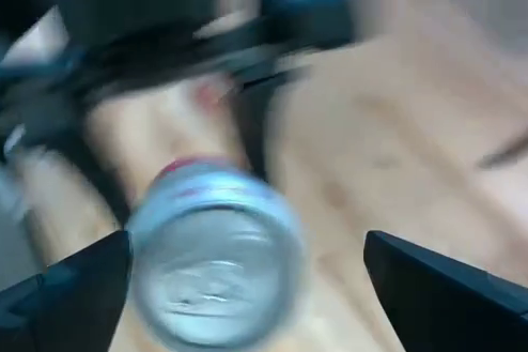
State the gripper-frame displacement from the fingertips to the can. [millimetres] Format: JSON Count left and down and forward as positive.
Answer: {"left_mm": 13, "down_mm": -7, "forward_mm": -3}
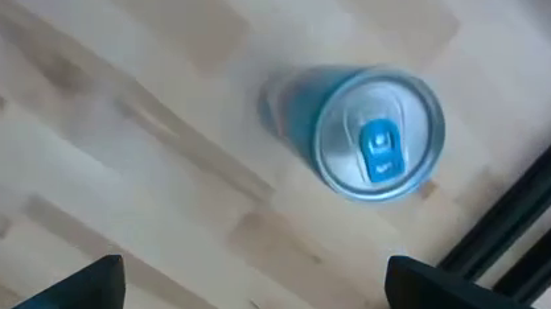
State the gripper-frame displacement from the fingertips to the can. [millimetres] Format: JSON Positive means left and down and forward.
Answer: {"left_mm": -39, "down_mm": -30, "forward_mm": 71}
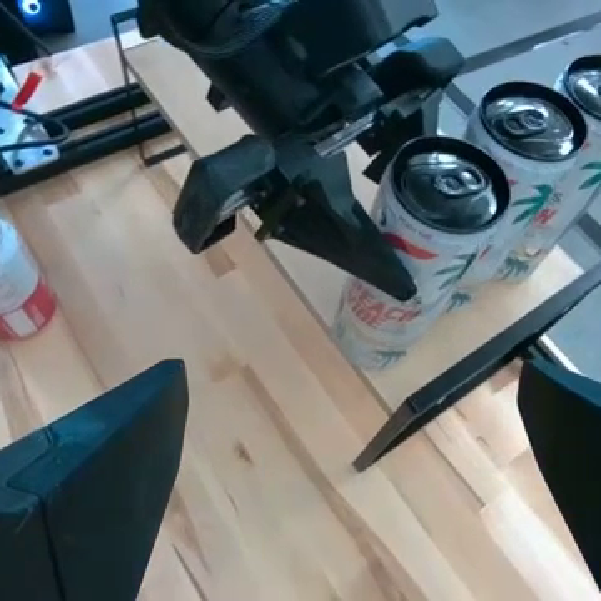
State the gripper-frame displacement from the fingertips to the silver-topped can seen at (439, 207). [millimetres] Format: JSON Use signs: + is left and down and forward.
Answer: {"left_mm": -43, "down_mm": -9, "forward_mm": 142}
